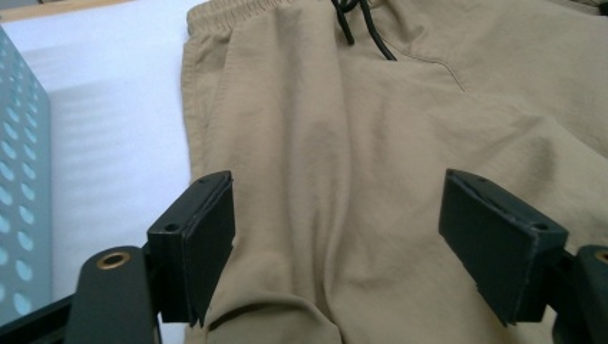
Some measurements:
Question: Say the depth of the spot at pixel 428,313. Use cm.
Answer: 14.4 cm

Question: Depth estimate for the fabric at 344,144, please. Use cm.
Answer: 18.2 cm

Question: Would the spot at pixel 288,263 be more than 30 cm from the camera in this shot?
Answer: no

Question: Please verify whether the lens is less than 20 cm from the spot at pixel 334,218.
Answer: yes

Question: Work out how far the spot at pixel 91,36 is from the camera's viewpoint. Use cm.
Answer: 29.6 cm

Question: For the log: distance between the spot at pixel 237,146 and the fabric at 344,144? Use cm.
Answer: 7.0 cm

